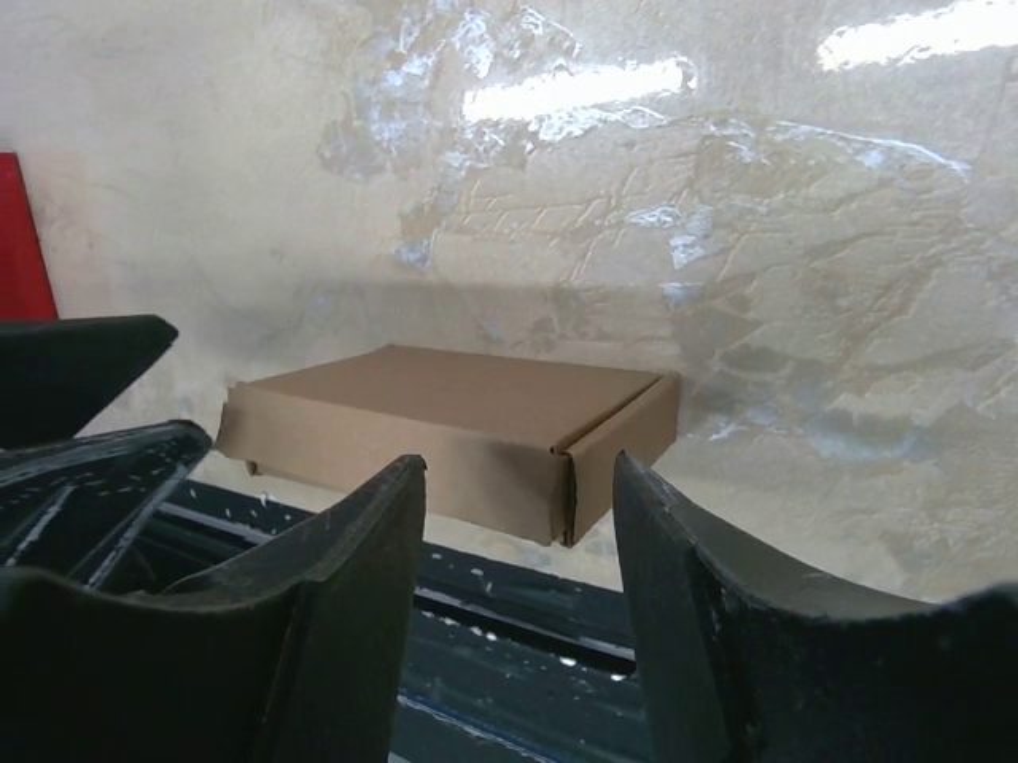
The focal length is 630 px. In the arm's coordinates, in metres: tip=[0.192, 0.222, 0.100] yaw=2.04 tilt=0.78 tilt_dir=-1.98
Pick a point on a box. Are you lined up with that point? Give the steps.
Box: at (517, 437)
Going straight down, the gripper lands at: (534, 454)
Offset right in the image: about -0.006 m
Offset up in the image: about 0.003 m
Image right, in the arm's axes = (cos(yaw), sin(yaw)) = (cos(2.04), sin(2.04)) = (-0.452, 0.892)
Image up, in the arm's axes = (-sin(yaw), cos(yaw)) = (-0.892, -0.452)
Move = offset right * image right + offset up * image up = -0.006 * (-0.452, 0.892) + 0.003 * (-0.892, -0.452) = (0.000, -0.007) m
Target = tip + move = (0.192, 0.222) + (0.000, -0.007) = (0.192, 0.215) m
Distance to move = sqrt(0.000^2 + (-0.007)^2) = 0.007 m
Lined up (within 0.02 m)? 0.007 < 0.02, so yes
